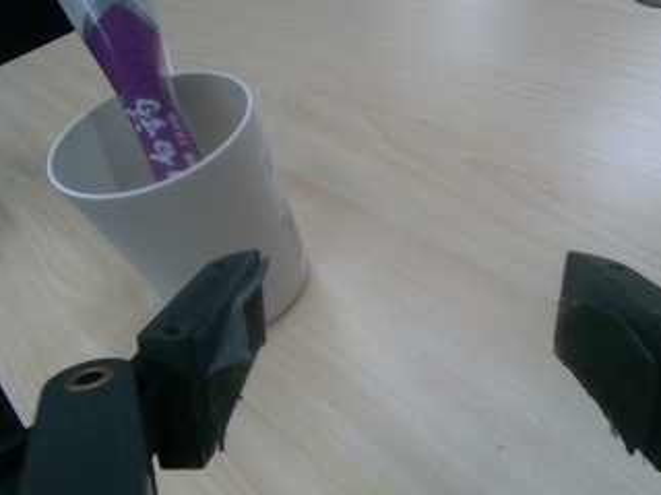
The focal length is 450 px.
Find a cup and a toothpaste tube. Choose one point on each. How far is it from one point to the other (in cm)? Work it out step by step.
Cup: pixel (189, 219), depth: about 15.3 cm
Toothpaste tube: pixel (116, 23), depth: about 14.9 cm
Offset across the image: about 6.9 cm
Depth offset = 15.3 - 14.9 = 0.4 cm
Straight-line distance = sqrt(offset across the image^2 + depth offset^2) = sqrt(6.9^2 + 0.4^2) = 6.9 cm
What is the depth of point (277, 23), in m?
0.45
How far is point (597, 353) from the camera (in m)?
0.08
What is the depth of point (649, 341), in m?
0.07
